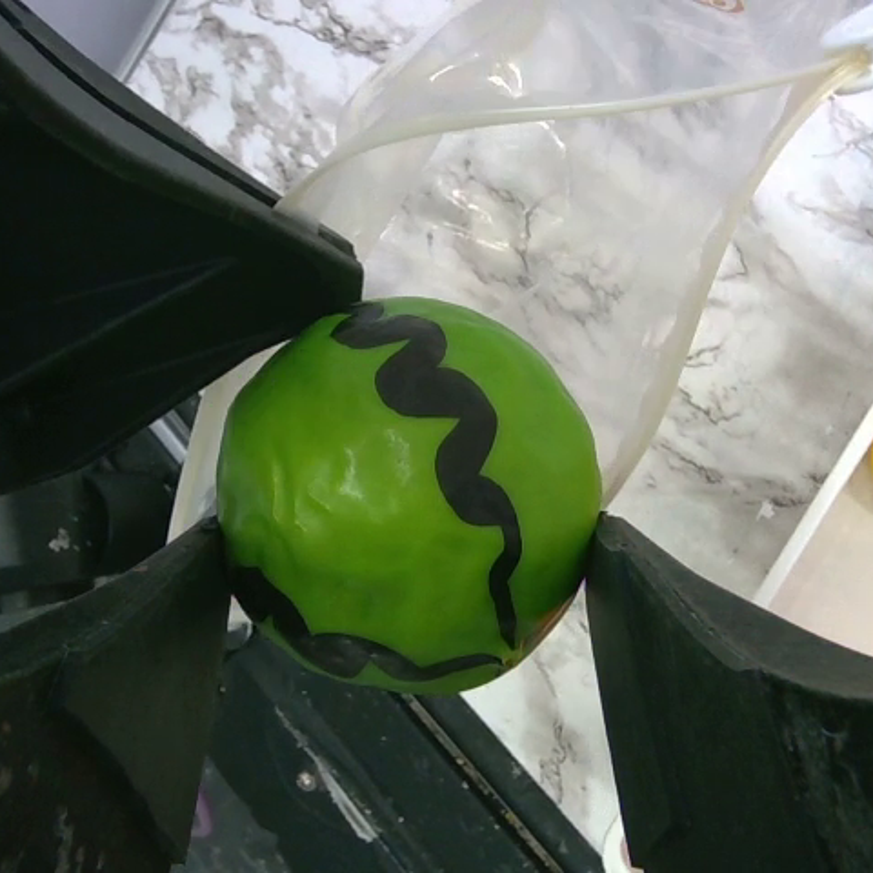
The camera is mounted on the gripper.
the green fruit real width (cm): 6.8
